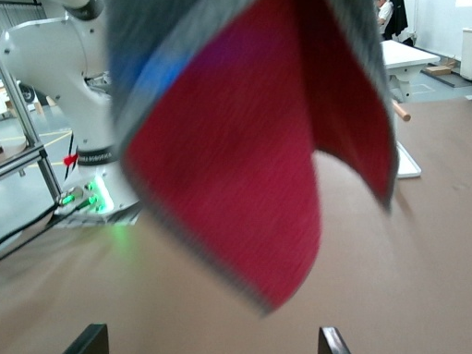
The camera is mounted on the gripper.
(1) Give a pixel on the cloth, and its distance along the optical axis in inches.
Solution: (230, 165), 5.5in
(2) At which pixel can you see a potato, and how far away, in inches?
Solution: I'd need a view that shows the potato, and this one doesn't.
